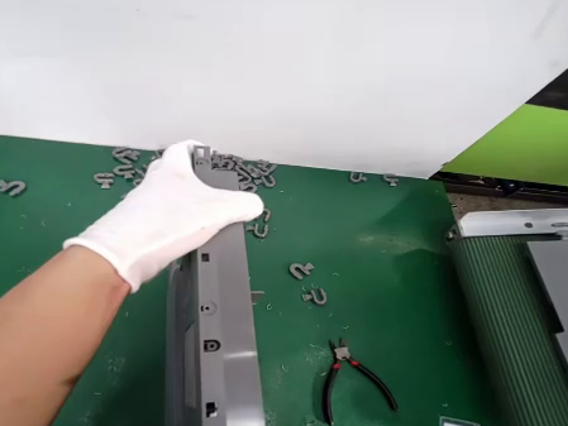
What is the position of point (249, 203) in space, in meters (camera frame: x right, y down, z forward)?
(-0.024, -0.009, 0.280)

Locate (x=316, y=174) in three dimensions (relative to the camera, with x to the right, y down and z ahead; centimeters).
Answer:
(6.8, -10.8, 85.1)

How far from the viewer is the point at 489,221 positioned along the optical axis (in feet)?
2.244

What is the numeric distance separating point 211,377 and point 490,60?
2.163 feet

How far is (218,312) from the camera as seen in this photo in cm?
24.4

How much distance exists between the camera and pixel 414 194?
87.5 centimetres

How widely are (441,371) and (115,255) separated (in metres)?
0.627

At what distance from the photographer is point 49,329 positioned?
0.211 meters

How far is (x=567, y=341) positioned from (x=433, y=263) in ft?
0.886

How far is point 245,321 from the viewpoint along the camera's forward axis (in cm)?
24.4

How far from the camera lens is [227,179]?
307 millimetres

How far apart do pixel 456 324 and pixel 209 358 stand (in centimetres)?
61.7

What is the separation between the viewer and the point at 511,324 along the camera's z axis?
617mm

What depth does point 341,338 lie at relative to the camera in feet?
2.106

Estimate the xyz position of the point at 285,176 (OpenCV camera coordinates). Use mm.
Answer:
(3, -99, 816)

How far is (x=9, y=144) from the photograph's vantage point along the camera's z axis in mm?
727
